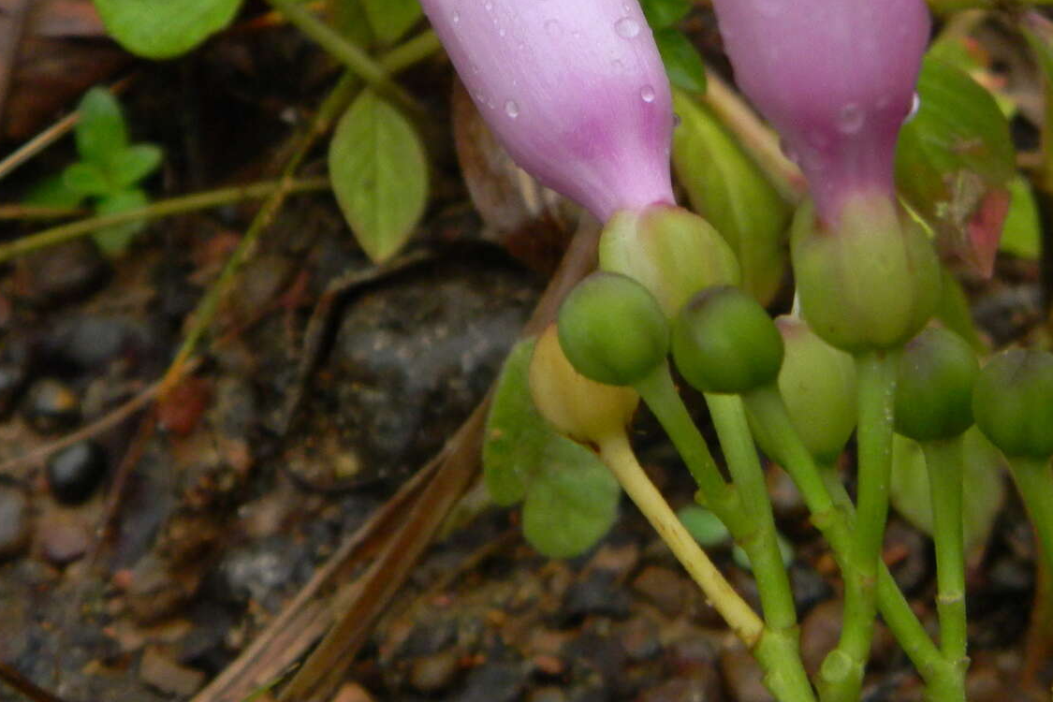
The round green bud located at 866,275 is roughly 0.010 meters across.
